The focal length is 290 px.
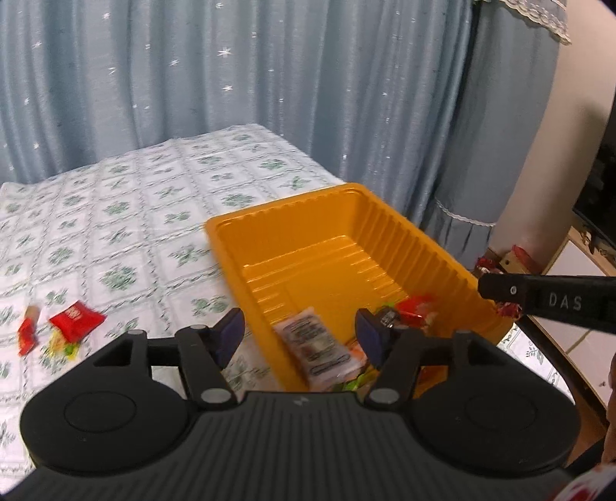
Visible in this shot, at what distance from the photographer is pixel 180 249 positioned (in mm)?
361

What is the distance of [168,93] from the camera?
25.38 inches

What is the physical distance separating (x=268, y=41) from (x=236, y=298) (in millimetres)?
775

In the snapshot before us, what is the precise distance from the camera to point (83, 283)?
298mm

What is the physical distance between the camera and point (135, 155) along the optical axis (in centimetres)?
60.0

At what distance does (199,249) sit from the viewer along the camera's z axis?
364 mm

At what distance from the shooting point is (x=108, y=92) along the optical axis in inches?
19.85

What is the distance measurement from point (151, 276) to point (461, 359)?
34.2 centimetres

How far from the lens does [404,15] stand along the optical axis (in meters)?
0.816

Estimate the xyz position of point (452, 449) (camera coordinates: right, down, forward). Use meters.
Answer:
(0.029, 0.040, 0.039)

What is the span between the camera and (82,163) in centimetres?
61.9

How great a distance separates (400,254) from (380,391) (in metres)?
0.289

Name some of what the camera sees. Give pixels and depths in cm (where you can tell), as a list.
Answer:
- blurred red wrapper [418, 308]: 25.9 cm
- red packet [75, 320]: 23.1 cm
- patterned tablecloth [135, 215]: 41.2 cm
- orange ribbed plastic tray [410, 250]: 31.7 cm
- small red stick [28, 332]
- pale packet [320, 349]: 23.2 cm

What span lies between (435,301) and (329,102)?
0.798m

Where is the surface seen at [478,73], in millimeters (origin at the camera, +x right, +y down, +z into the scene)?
(716, -686, 838)

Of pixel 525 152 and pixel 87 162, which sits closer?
pixel 87 162

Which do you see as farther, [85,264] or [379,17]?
[379,17]

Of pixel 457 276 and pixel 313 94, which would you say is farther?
pixel 313 94
